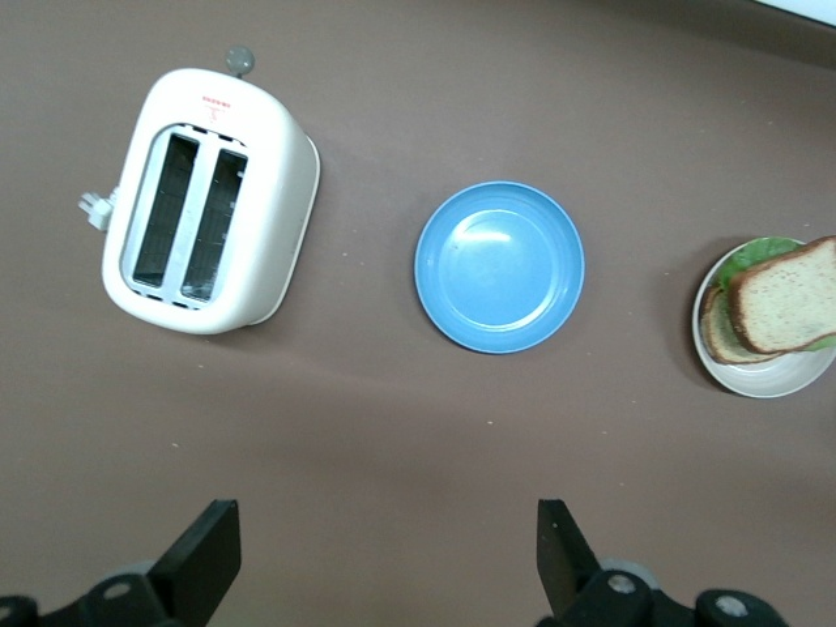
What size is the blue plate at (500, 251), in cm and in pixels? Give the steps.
True span ≈ 19.7 cm
Edge pixels: (500, 182), (500, 353)
Span in the image = 353 - 182 = 171 px
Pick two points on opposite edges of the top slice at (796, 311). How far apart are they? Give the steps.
True span ≈ 10.6 cm
Edge pixels: (775, 258), (810, 344)
Span in the image = √((810 - 775)² + (344 - 258)²) = 93 px
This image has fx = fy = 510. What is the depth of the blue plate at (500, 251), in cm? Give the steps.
Depth = focal length · true span / span in the image = 510 · 19.7 / 171 = 58.8 cm
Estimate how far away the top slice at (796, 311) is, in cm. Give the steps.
Depth = focal length · true span / span in the image = 510 · 10.6 / 93 = 58.1 cm
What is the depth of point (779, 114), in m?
0.61
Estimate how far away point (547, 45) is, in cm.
58.5
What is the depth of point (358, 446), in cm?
61.5
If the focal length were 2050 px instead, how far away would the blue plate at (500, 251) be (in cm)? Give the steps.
Depth = focal length · true span / span in the image = 2050 · 19.7 / 171 = 236.2 cm
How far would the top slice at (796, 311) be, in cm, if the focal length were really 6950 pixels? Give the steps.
Depth = focal length · true span / span in the image = 6950 · 10.6 / 93 = 792.2 cm
